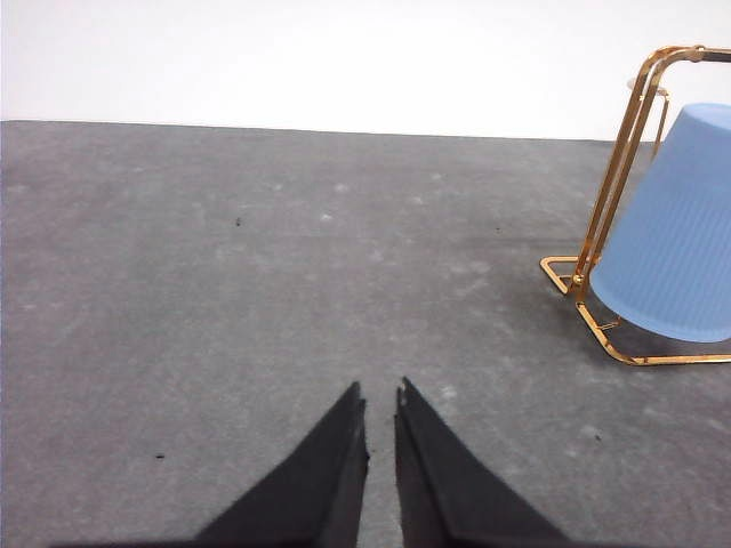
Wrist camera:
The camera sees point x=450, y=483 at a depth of 0.082m.
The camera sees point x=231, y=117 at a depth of 0.676m.
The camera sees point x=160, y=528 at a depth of 0.215m.
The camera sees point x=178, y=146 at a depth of 0.611m.
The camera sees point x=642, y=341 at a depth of 0.346m.
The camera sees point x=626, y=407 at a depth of 0.294m.
